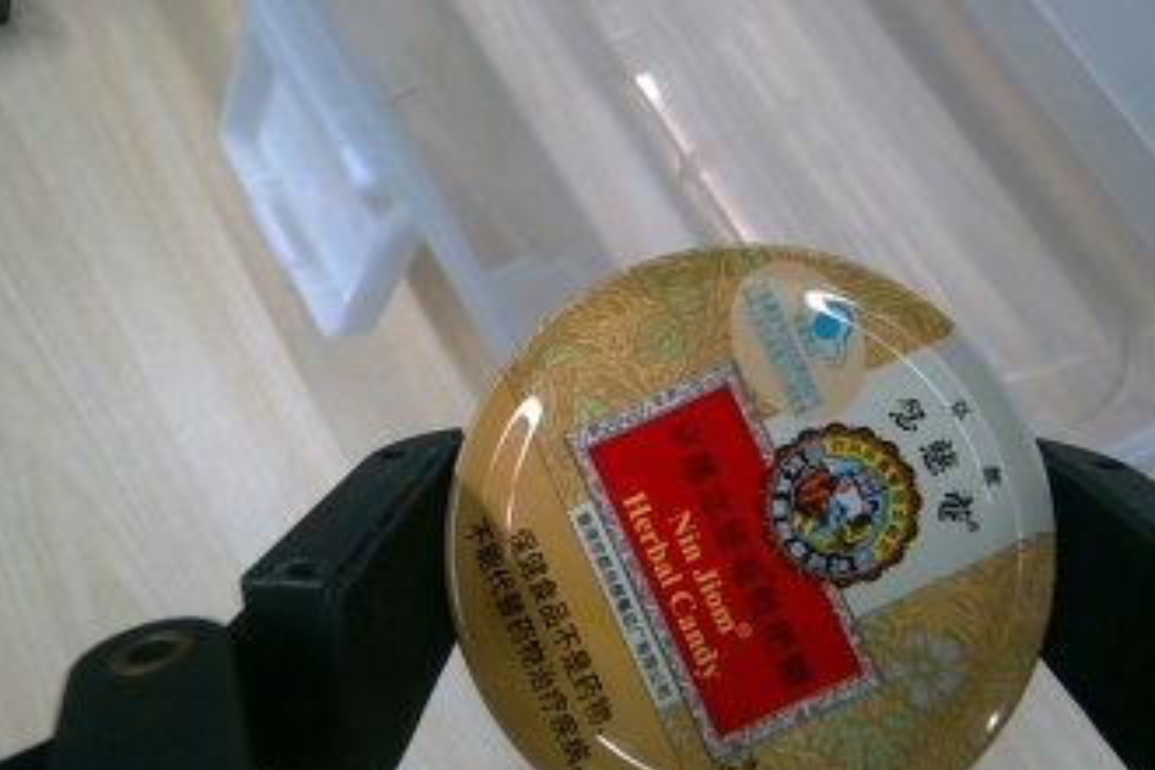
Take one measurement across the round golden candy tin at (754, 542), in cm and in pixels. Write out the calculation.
True size ≈ 5.9 cm
Edge pixels: (449, 542), (1051, 542)
Size in the image = 1051 - 449 = 602 px
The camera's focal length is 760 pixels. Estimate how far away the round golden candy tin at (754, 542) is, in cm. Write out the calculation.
Depth = focal length · true size / size in the image = 760 · 5.9 / 602 = 7.4 cm
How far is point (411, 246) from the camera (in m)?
0.165
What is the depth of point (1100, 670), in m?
0.077
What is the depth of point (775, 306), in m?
0.075
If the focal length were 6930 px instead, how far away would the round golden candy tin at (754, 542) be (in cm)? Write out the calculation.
Depth = focal length · true size / size in the image = 6930 · 5.9 / 602 = 67.9 cm
